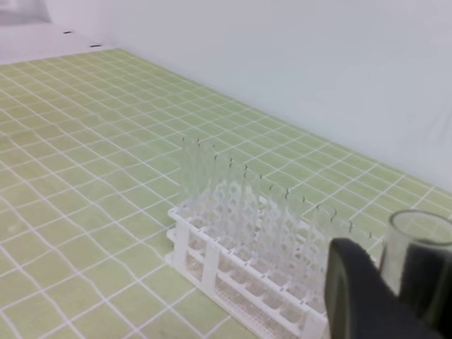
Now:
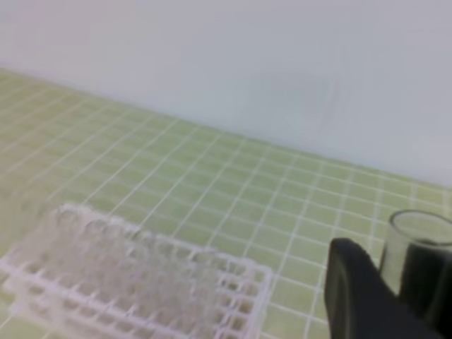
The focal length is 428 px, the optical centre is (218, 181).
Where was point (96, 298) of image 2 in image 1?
[252, 263]
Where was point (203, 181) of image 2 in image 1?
[356, 198]
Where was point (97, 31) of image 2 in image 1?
[277, 44]
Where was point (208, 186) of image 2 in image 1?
[362, 204]
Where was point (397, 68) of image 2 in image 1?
out of view
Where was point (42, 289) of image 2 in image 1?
[202, 245]
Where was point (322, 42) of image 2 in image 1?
out of view
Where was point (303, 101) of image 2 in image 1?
out of view
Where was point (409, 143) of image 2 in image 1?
out of view
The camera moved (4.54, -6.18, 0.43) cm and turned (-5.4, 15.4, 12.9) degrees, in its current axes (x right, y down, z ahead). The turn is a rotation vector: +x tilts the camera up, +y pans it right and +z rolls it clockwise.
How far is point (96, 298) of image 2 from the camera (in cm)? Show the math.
In image 1: (252, 263)
Lens distortion: small
Corrected for the turn = (252, 263) rotated by (5.4, -15.4, -12.9) degrees = (150, 226)
Parallax in y = 226 − 298 = -72 px
Pixels from centre = 226 − 181 = 45 px
Depth = (focal length × move down − pixels from centre × move ahead) / parallax = (428 × (-6.18) − 45 × 0.43) / (-72) = (-2645.04 − 19.35) / (-72) = -2664.39 / (-72) = 37.0 cm
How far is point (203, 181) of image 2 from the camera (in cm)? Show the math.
In image 1: (356, 198)
Lens distortion: small
Corrected for the turn = (356, 198) rotated by (5.4, -15.4, -12.9) degrees = (233, 141)
Parallax in y = 141 − 181 = -40 px
Pixels from centre = 141 − 181 = -40 px
Depth = (focal length × move down − pixels from centre × move ahead) / parallax = (428 × (-6.18) − (-40) × 0.43) / (-40) = (-2645.04 − (-17.2)) / (-40) = -2627.84 / (-40) = 65.7 cm
